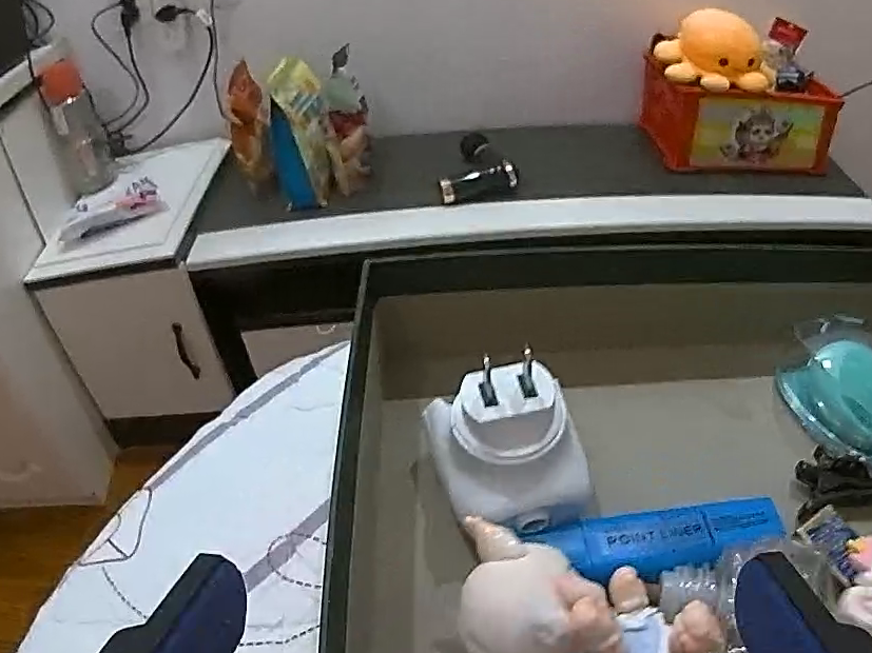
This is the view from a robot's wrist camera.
Q: If I put my fingers on the left side of the blue marker seen at <667, 533>, from the camera's view, are they between the blue marker seen at <667, 533> and the white plug adapter seen at <510, 444>?
A: yes
Q: If the blue marker seen at <667, 533> rolls and bumps the white plug adapter seen at <510, 444>, does the white plug adapter seen at <510, 444> get pushed left or right as the camera sees it?
A: left
Q: If the camera swivels sideways, in which direction, left or right, is the big-headed doll seen at <574, 633> lost before it is ever centred?
A: left
